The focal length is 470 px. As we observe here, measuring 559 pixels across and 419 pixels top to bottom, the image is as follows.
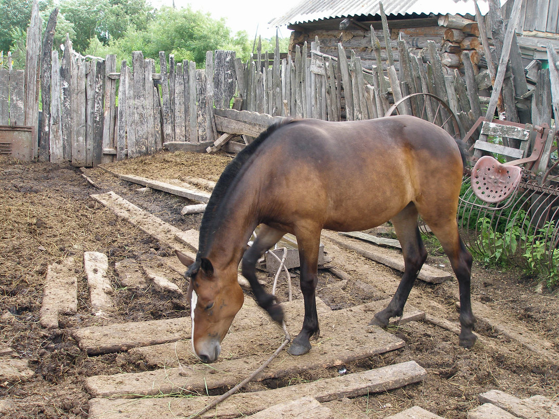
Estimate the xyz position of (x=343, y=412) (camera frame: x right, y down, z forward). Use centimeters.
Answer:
(35, 112, 258)

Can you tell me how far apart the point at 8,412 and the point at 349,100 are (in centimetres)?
624

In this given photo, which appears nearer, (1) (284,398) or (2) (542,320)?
(1) (284,398)

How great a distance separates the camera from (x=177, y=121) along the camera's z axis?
1024cm

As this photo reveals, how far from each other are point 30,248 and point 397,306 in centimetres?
362

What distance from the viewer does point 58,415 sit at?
2377 mm

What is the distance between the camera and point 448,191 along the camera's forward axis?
3786mm

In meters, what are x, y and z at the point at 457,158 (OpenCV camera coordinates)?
(1.45, -0.42, 3.82)

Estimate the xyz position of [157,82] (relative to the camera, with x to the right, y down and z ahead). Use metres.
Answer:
(-2.63, -2.72, 9.98)

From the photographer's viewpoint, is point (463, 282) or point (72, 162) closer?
point (463, 282)

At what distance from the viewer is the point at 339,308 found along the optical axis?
4.20m

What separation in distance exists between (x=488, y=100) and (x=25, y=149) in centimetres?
856

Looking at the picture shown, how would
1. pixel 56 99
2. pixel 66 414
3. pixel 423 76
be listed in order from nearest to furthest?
pixel 66 414 < pixel 423 76 < pixel 56 99

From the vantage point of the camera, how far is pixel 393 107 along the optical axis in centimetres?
482

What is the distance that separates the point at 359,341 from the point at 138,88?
8.05 m

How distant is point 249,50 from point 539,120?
1837 cm

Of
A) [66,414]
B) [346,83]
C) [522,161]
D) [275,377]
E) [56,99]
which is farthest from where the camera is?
[56,99]

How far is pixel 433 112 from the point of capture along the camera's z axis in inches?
240

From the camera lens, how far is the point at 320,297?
432cm

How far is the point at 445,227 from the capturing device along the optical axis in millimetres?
3823

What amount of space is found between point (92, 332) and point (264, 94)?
7451 millimetres

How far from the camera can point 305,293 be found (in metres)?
3.36

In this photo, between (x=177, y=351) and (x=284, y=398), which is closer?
(x=284, y=398)
